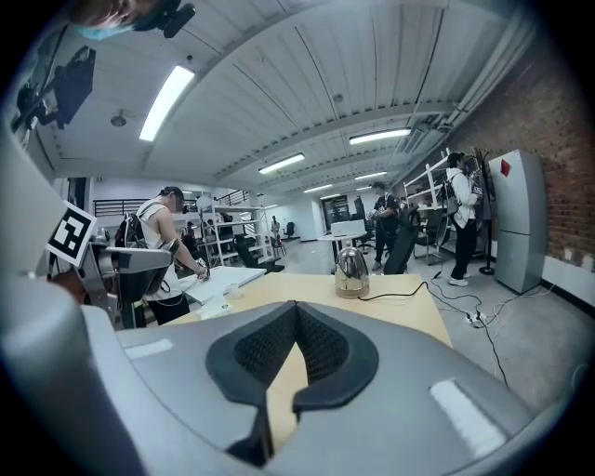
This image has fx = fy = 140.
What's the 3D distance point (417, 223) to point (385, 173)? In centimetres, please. 468.7 centimetres
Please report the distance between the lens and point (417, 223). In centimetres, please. 81.0 centimetres
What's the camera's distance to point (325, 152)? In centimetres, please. 334.3 centimetres
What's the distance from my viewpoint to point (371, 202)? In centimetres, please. 474.4 centimetres
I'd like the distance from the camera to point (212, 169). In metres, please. 3.079 metres
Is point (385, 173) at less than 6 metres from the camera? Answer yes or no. Yes
